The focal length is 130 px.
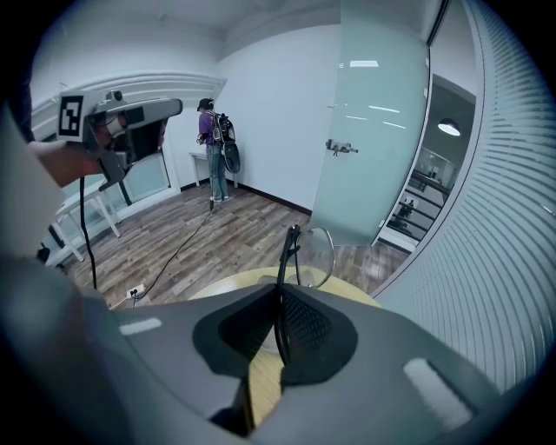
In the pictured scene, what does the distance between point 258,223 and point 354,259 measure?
1250 millimetres

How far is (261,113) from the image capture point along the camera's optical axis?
5.233 feet

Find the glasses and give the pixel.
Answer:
(314, 257)

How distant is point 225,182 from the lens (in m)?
2.047

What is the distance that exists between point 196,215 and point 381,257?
2553 mm

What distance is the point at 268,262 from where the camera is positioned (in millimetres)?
1244

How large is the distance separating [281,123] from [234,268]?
1854 millimetres

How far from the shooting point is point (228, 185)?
267.8cm

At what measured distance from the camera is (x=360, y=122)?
71.2 cm

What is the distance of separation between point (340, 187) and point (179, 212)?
86.78 inches

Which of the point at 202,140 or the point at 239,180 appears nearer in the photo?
the point at 202,140

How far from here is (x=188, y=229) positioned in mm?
1479

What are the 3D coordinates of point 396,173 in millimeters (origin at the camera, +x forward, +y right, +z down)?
(932, 1096, -439)

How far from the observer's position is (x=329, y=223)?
125.5 centimetres

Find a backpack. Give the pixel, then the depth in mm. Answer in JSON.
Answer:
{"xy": [215, 129], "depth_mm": 1480}

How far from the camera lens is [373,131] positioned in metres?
0.742

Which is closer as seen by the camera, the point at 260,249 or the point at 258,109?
the point at 260,249

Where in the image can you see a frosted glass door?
(373, 129)

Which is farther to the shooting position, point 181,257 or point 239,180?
point 239,180

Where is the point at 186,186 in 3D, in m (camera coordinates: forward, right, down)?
(2.405, -1.972, -0.730)
